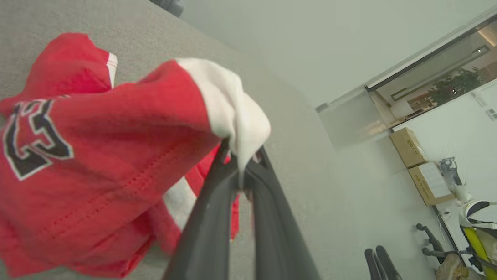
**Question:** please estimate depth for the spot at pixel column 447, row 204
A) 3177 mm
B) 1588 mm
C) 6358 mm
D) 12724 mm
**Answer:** A)

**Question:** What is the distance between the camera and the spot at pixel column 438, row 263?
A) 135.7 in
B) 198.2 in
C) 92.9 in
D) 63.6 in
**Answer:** C)

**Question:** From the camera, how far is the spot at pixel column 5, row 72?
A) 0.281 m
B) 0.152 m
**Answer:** B)

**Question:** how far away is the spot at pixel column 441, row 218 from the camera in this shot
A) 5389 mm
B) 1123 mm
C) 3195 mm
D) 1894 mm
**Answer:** C)

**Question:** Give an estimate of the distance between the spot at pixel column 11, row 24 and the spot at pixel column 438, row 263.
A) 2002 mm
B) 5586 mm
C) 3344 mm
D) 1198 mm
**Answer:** C)

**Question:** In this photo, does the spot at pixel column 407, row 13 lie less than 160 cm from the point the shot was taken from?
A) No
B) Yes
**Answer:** B)

